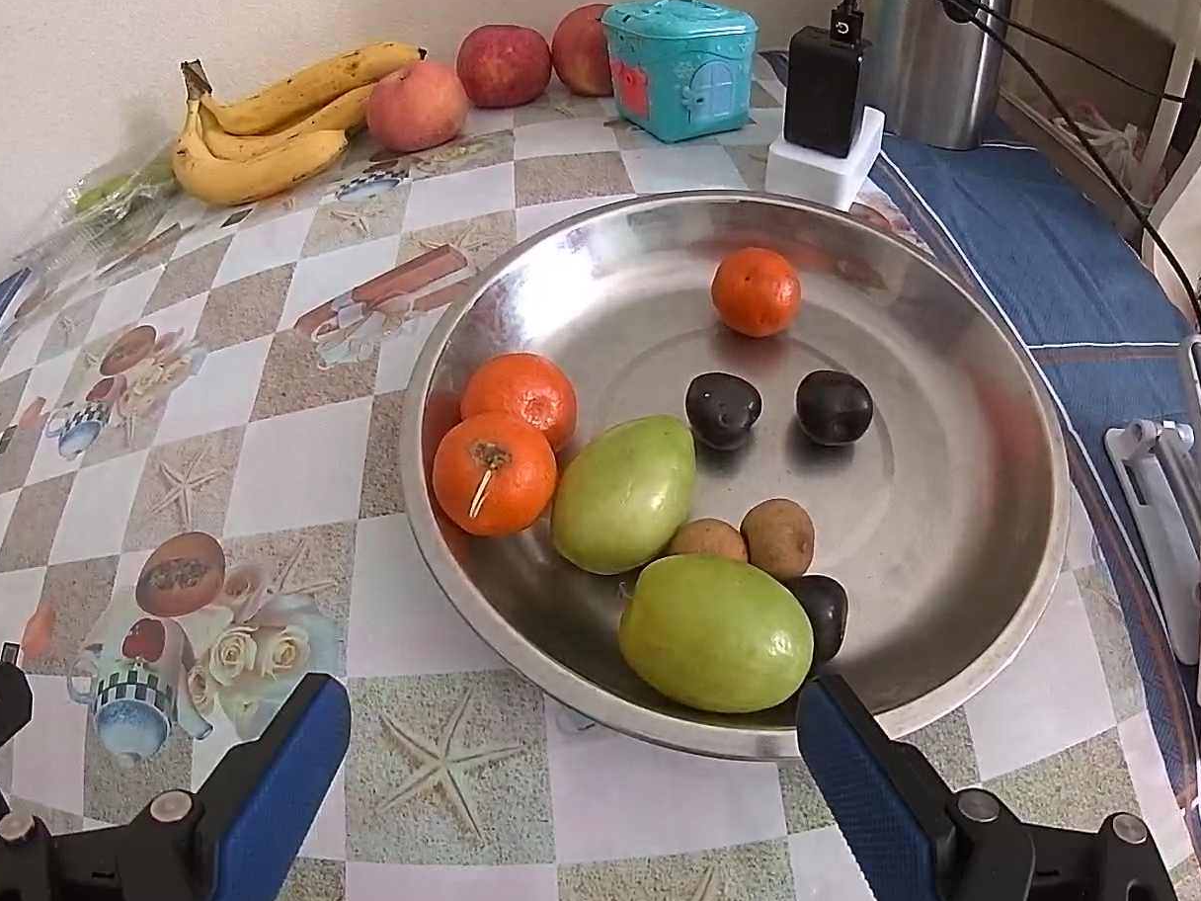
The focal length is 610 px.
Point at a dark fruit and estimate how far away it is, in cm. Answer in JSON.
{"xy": [722, 404], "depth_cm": 19.8}
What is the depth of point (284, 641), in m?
0.196
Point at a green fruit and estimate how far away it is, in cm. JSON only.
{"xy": [623, 498], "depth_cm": 17.0}
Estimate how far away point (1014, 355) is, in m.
0.179
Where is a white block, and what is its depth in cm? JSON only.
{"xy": [799, 172], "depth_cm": 27.0}
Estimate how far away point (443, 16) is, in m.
0.377
